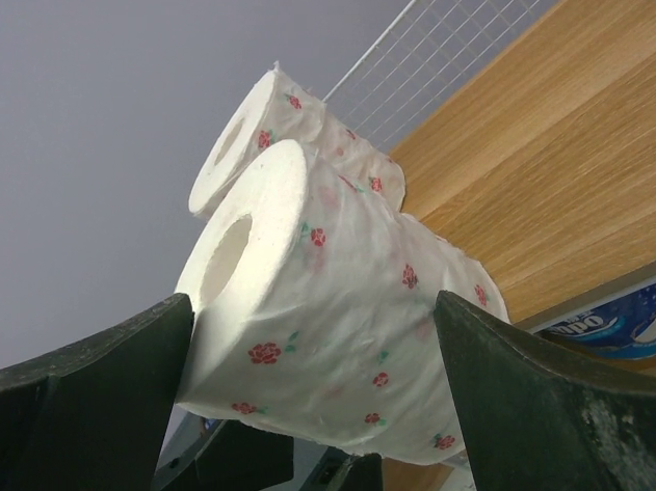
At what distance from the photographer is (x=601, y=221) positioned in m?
0.167

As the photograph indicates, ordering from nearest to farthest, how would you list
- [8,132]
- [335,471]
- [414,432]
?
[414,432], [335,471], [8,132]

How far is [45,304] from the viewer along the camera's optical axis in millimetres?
673

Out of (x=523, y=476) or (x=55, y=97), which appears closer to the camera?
(x=523, y=476)

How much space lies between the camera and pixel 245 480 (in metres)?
0.220

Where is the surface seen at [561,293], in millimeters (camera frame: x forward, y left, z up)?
(167, -97, -20)

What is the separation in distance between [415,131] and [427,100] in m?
0.048

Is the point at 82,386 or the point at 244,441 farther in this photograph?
the point at 244,441

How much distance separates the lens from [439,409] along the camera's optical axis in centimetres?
14.9

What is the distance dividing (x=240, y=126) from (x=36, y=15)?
315mm

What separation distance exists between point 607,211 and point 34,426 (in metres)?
0.197

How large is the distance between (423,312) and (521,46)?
215mm

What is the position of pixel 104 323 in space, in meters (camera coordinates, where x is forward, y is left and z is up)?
(0.709, 0.391, -0.136)

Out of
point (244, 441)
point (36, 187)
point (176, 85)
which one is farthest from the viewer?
point (36, 187)

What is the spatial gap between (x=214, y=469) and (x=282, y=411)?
0.109 metres

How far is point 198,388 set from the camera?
0.404ft

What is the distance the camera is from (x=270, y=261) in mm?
117

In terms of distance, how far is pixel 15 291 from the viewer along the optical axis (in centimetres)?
65.1

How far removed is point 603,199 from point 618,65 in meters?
0.076

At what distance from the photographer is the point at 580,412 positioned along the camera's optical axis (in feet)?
0.201

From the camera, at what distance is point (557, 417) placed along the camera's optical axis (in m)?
0.068

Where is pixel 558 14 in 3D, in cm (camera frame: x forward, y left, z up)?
(24.7, -14.1, 14.2)

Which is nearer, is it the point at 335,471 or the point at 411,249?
the point at 411,249
